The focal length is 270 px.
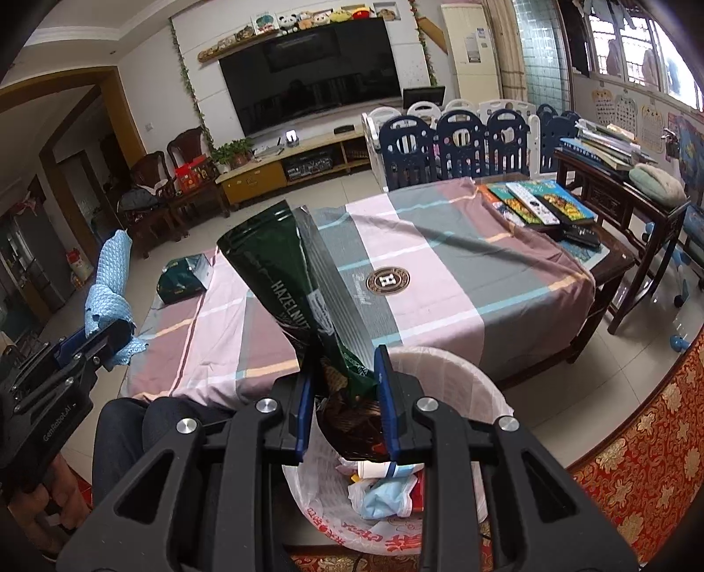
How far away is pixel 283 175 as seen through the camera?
2318 millimetres

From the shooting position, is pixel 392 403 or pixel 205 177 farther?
pixel 205 177

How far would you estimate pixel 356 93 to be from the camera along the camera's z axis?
2223 mm

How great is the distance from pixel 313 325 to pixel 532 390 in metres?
0.859

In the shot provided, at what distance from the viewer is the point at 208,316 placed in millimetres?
554

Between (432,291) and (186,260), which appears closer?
(432,291)

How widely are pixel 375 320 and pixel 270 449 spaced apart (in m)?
0.386

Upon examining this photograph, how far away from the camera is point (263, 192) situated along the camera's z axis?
2.394 meters

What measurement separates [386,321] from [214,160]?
2560 millimetres

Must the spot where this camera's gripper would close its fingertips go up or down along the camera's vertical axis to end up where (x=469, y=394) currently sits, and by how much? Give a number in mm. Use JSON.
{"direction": "down", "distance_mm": 112}

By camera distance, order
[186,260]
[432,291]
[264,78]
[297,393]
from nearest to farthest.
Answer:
[297,393] < [432,291] < [186,260] < [264,78]

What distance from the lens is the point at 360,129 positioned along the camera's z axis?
7.456 feet

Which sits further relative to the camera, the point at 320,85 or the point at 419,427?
the point at 320,85

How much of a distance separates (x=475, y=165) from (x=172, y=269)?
1.831 metres

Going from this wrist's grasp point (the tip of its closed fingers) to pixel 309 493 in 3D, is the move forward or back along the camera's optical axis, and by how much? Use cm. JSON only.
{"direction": "forward", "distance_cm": 12.4}

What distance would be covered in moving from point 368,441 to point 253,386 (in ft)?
1.130

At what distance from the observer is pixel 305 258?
0.292 feet

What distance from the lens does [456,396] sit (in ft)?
1.152

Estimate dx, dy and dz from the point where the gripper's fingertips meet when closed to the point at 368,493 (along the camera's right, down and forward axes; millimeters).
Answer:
(25, 236, 149)

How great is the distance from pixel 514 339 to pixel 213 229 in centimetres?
259.4

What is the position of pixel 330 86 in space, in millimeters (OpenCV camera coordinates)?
(-186, -1968, 2153)

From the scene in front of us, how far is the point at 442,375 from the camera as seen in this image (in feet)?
1.161

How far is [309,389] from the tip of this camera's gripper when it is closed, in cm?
4.2

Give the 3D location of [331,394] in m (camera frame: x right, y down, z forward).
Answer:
(-0.007, 0.045, 0.105)

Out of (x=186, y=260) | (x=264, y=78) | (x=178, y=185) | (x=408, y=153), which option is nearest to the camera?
(x=186, y=260)

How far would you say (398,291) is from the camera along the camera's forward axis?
478mm

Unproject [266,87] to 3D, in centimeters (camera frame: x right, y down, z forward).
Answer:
(-81.2, -195.6, 206.3)
